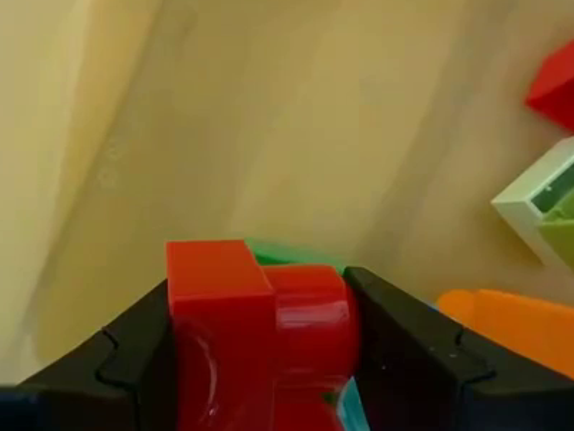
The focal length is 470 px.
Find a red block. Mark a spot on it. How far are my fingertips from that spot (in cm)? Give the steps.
Where the fingertips would meet: pixel (267, 288), depth ≈ 11.0 cm
Red block: pixel (264, 318), depth ≈ 8.0 cm
Ahead = object depth − fingertip depth = 8.0 − 11.0 = -3.0 cm
Right of the fingertips ≈ -0.3 cm
Down from the fingertips ≈ 0.0 cm
Total distance = √(ahead² + right² + down²) = √((-3.0)² + (-0.3)² + 0.0²) = 3.0 cm
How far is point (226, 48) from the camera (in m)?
0.161
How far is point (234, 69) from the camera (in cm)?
16.0
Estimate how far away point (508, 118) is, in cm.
15.5
